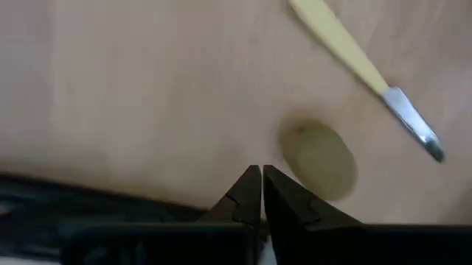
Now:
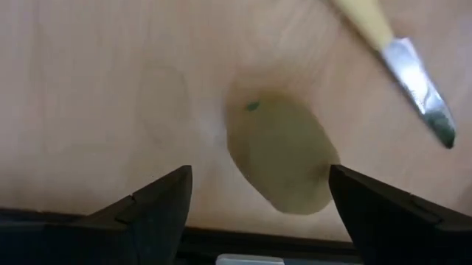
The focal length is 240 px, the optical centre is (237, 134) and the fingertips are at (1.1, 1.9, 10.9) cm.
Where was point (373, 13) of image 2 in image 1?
[371, 71]
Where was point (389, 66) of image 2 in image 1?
[390, 107]
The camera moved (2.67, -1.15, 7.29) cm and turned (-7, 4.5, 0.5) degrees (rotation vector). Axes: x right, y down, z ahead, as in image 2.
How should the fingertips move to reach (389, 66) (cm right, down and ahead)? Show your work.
In image 1: (390, 107)
Lens distortion: small
Without the rotation = (390, 107) rotated by (7, -4.5, -0.5) degrees = (367, 77)
Shift in x = 367 - 389 = -22 px
Pixels from centre = 367 - 237 = 130 px
Depth = (focal length * move right - pixels from centre * move ahead) / shift = (240 * 2.67 - 130 * 7.29) / (-22) = (640.8 - 947.7) / (-22) = -306.9 / (-22) = 13.9 cm
Right of the camera = (x - centre x) * depth / focal length = (389 - 237) * 13.9 / 240 = 8.8 cm
Down from the camera = (y - centre y) * depth / focal length = (66 - 134) * 13.9 / 240 = -3.9 cm
From the fingertips = (right, down, depth) - fingertips = (8.8, -3.9, 13.9) - (1.1, 1.9, 10.9) = (7.7, -5.8, 3.0) cm
Between the fingers? no
